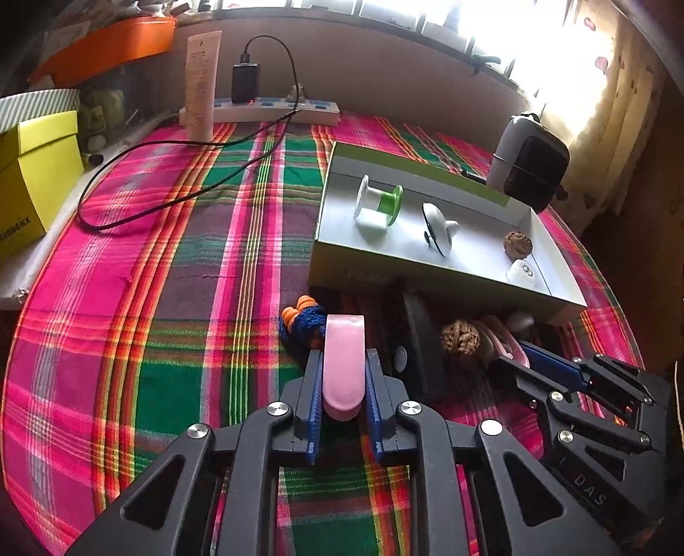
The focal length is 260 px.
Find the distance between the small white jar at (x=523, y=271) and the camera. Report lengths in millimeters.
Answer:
Maybe 185 mm.
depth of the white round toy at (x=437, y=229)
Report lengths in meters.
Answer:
Somewhere near 0.18 m.
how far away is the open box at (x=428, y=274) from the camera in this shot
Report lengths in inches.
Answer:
Looks like 6 in.
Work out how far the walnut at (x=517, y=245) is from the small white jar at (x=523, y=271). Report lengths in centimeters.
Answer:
It comes to 4 cm.
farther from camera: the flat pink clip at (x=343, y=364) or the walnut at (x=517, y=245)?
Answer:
I'd go with the walnut.
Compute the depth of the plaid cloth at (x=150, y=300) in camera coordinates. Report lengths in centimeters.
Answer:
The camera is 13 cm from the plaid cloth at (x=150, y=300).
